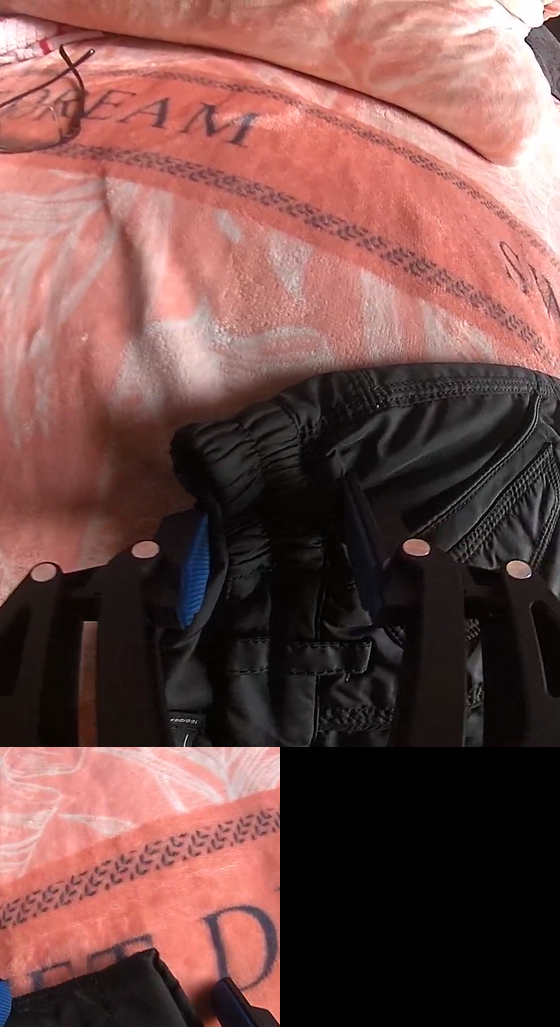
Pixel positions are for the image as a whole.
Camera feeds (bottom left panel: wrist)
In this picture, how far from the camera is pixel 246,979?
a. 11 centimeters
b. 6 centimeters
c. 4 centimeters
d. 19 centimeters
Answer:
a.
Is pixel 165,764 at a shallower depth than pixel 253,989?
a. No
b. Yes
Answer:
a.
closer to camera: pixel 276,949 or pixel 96,892?
a. pixel 276,949
b. pixel 96,892
Answer:
a.
Is the blanket seen at 66,817 or pixel 179,891 the nearer one?
a. pixel 179,891
b. the blanket seen at 66,817
Answer:
a.
